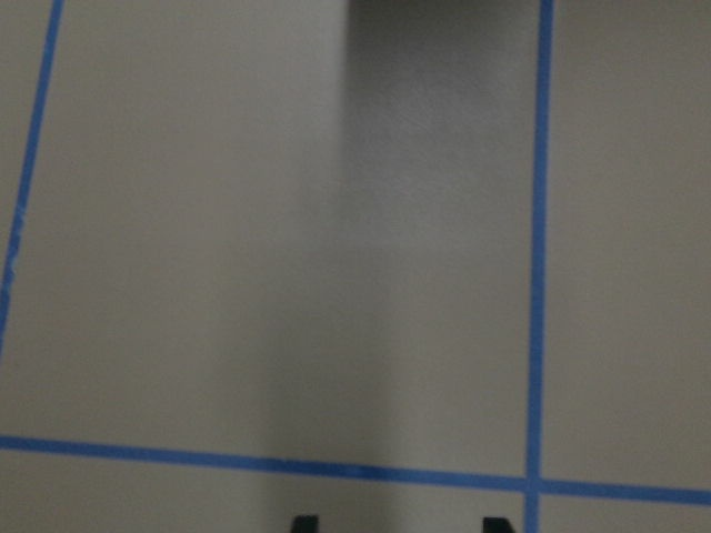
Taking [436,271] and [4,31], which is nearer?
[436,271]

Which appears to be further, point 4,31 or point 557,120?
point 4,31

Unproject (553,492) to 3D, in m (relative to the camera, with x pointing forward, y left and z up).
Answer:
(0.344, -0.132, -0.153)

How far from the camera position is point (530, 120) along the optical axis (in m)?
0.381

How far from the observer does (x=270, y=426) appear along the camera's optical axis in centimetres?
36.5

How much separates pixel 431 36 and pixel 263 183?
173 millimetres

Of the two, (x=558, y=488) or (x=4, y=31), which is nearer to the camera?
(x=558, y=488)

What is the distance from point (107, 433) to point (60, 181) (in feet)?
0.655

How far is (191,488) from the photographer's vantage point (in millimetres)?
364

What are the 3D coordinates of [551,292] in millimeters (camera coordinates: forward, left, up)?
(362, -137, -20)

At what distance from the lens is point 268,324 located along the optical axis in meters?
0.376

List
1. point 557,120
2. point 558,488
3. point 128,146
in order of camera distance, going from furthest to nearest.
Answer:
point 128,146, point 557,120, point 558,488

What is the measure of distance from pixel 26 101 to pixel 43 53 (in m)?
0.043

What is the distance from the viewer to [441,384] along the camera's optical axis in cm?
36.0

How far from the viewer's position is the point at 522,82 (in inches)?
15.19

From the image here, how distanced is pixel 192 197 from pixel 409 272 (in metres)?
0.176

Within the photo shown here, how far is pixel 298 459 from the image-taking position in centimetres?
36.0

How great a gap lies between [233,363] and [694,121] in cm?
37.8

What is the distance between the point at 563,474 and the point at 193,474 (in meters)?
0.256

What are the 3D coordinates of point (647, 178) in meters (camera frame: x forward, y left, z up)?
(0.368, -0.208, 0.062)

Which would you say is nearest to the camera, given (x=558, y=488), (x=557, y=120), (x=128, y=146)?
(x=558, y=488)

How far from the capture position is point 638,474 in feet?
1.120

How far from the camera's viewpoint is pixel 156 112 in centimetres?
40.9
